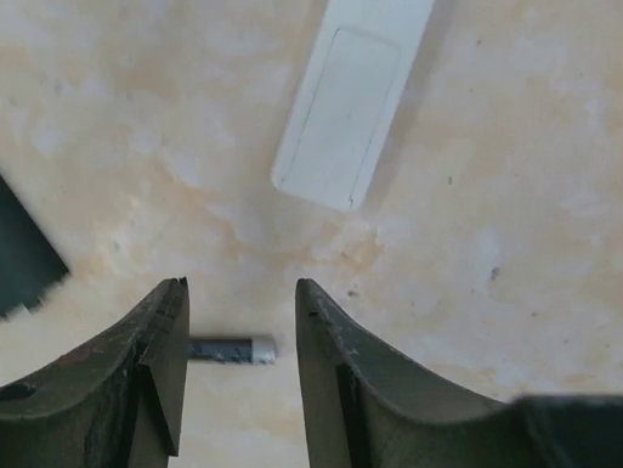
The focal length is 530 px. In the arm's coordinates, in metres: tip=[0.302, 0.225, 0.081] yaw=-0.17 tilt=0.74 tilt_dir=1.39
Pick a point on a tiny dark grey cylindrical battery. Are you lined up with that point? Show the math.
Tiny dark grey cylindrical battery: at (225, 350)
Going straight down, the gripper lands at: (238, 245)
Error right in the picture ≈ -0.006 m
Error up in the picture ≈ -0.045 m
Picture right, in the arm's axes = (cos(yaw), sin(yaw)) = (cos(-0.17), sin(-0.17)) = (0.986, -0.169)
Picture up, in the arm's axes = (-sin(yaw), cos(yaw)) = (0.169, 0.986)
Move = error right × picture right + error up × picture up = -0.006 × (0.986, -0.169) + (-0.045) × (0.169, 0.986) = (-0.014, -0.043) m
New position = tip + move = (0.302, 0.225) + (-0.014, -0.043) = (0.288, 0.182) m
Length of the move = √((-0.014)² + (-0.043)²) = 0.045 m
Lined up (within 0.02 m)? 0.045 ≥ 0.02, so no
